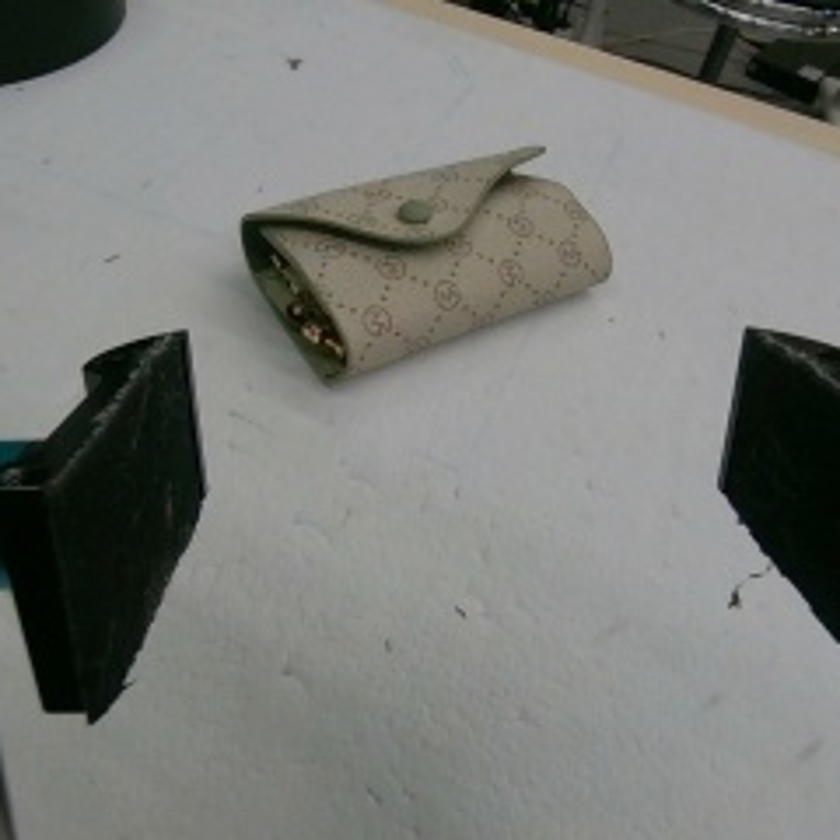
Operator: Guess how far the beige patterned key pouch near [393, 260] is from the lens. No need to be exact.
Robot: 22 cm.
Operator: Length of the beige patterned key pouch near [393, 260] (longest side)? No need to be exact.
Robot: Around 11 cm long.
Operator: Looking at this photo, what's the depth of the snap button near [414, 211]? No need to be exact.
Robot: I'd estimate 22 cm.
